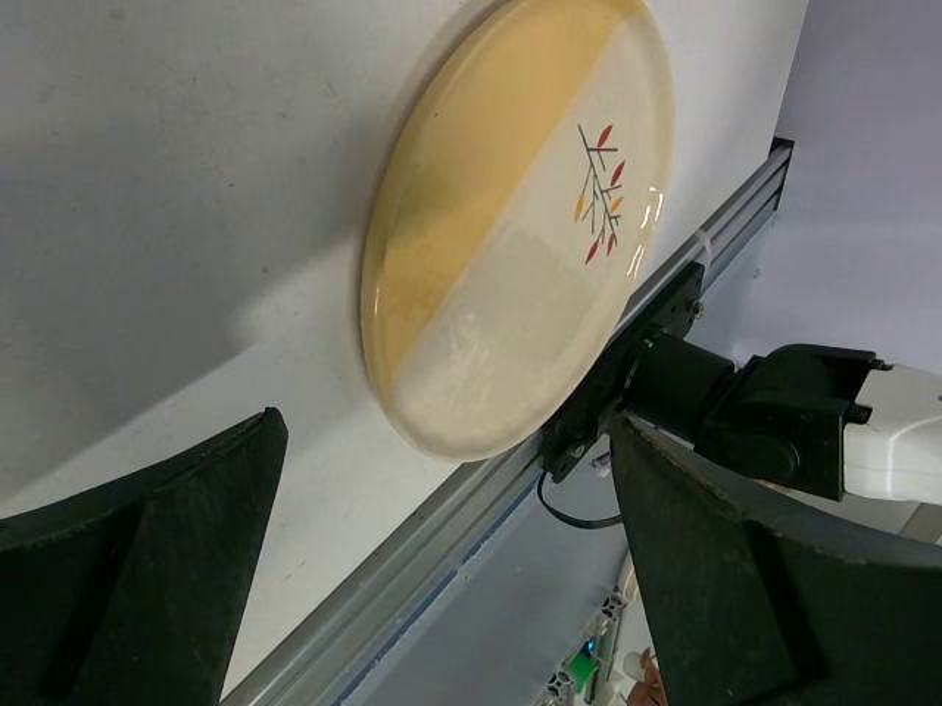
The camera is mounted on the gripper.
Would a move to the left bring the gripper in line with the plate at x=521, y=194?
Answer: Nope.
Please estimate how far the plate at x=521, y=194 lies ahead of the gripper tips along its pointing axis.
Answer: 4.6 inches.
